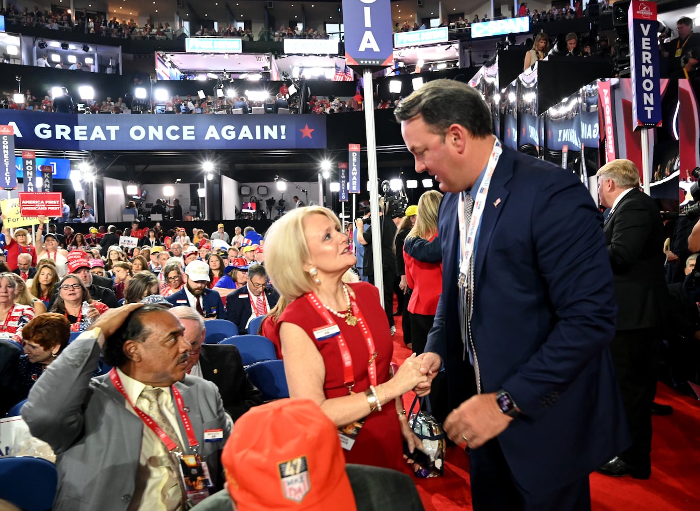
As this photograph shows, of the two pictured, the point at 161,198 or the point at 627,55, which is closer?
the point at 627,55

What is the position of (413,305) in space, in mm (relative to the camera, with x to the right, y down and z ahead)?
(508, 400, 4029)

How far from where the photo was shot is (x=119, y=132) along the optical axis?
57.4 feet

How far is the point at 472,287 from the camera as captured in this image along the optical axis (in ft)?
4.54

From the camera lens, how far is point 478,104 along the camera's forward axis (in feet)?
4.47

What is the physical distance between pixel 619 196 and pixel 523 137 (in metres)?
8.52

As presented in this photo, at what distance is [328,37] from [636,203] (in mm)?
33605

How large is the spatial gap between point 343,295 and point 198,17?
1517 inches

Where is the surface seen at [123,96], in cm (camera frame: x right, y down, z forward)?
(-1226, -861, 2700)

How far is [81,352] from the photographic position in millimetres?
1655

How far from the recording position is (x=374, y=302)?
1.93 m

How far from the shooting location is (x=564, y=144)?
886 cm

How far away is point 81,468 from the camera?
171 cm

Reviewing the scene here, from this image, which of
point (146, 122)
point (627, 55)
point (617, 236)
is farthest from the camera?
point (146, 122)

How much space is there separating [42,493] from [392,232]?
6023 mm

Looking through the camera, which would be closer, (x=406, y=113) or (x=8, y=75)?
(x=406, y=113)

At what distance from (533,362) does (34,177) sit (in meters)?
11.0

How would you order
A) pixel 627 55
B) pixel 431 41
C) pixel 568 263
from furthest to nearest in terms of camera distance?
pixel 431 41 → pixel 627 55 → pixel 568 263

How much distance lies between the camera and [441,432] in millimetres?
2145

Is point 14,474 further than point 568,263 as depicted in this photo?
Yes

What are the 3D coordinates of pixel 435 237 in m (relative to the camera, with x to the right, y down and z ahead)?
(0.66, -0.14, 3.85)

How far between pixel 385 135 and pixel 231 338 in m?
15.8

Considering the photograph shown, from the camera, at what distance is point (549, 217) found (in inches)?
48.7
